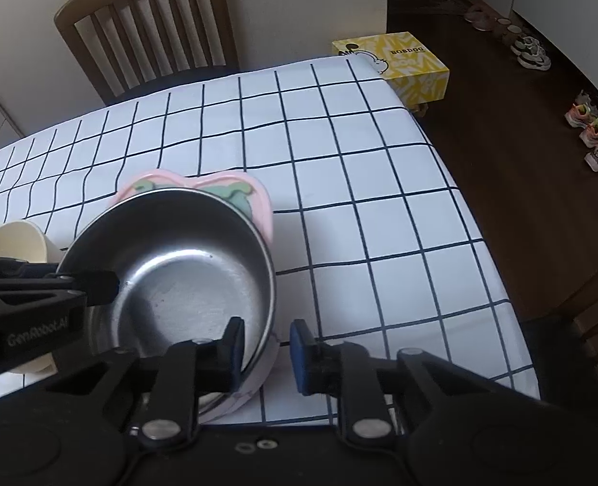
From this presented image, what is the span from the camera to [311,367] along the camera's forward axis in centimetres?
9.8

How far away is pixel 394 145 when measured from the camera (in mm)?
281

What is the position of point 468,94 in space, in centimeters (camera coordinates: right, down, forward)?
(77.7, -66.2, 139.4)

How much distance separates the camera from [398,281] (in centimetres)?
22.5

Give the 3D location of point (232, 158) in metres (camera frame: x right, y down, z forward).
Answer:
(-0.055, -0.070, 0.287)

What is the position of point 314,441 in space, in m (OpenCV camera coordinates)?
(0.003, 0.035, 0.056)

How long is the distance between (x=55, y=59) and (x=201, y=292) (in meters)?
1.070

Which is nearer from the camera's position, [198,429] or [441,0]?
[198,429]

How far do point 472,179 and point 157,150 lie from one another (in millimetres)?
1149

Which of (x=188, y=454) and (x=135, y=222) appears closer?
(x=188, y=454)

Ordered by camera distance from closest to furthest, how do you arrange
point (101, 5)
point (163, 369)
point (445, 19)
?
point (163, 369)
point (101, 5)
point (445, 19)

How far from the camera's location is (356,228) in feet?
0.811

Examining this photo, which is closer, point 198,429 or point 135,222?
point 198,429

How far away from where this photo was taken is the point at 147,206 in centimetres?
17.3

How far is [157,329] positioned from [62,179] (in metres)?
0.228

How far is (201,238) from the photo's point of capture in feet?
0.612

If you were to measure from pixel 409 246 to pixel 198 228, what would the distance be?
0.139 m

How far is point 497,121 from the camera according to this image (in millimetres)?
1305

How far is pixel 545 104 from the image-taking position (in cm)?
136.0

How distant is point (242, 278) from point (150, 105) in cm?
26.2

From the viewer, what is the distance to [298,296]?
0.743 feet

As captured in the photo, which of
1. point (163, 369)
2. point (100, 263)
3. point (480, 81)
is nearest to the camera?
point (163, 369)

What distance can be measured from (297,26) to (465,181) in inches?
29.78
